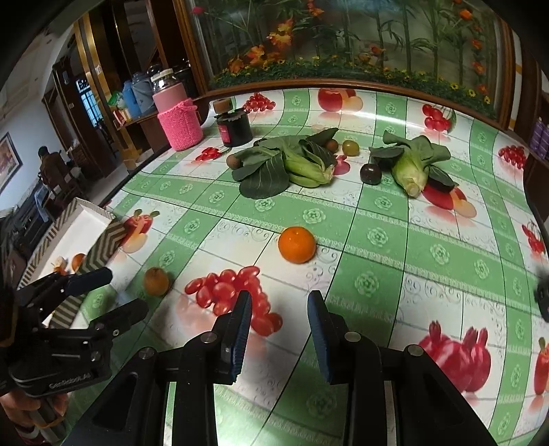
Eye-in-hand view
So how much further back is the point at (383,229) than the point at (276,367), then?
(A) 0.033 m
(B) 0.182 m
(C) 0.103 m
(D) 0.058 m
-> D
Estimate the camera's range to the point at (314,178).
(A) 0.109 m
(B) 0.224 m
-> B
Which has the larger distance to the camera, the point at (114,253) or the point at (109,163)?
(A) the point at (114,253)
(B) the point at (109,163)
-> B
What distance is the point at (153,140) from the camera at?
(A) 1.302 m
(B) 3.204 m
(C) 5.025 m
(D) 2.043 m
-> A
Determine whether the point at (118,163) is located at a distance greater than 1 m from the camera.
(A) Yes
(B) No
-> A
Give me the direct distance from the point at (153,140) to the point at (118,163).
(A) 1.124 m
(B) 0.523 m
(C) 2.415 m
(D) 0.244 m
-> C
